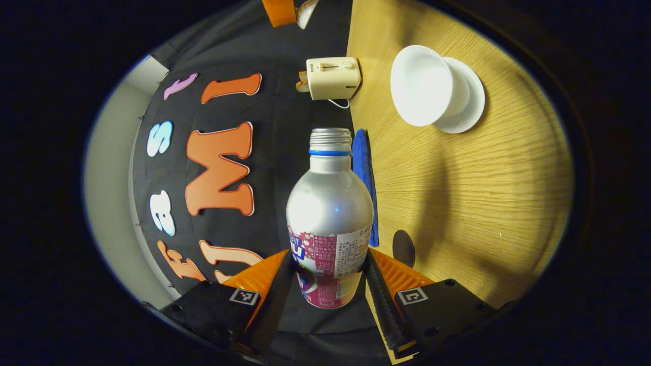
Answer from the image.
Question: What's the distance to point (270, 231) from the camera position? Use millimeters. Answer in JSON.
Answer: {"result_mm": 512}

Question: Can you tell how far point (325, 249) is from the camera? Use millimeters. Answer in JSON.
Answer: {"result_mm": 84}

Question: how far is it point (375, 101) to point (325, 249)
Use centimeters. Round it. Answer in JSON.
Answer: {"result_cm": 38}

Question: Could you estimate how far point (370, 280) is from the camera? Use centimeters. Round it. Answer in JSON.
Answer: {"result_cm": 9}

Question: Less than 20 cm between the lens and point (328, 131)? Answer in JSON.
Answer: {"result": true}

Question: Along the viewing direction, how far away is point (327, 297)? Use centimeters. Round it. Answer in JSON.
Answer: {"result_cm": 10}

